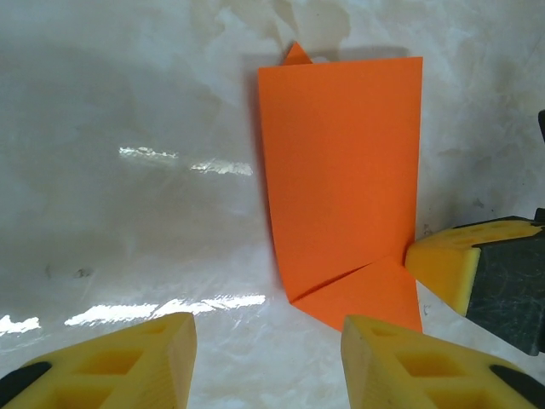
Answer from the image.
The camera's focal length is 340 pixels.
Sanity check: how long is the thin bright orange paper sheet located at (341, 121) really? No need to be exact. 129 millimeters.
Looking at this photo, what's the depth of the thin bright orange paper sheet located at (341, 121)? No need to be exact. 145 millimeters.
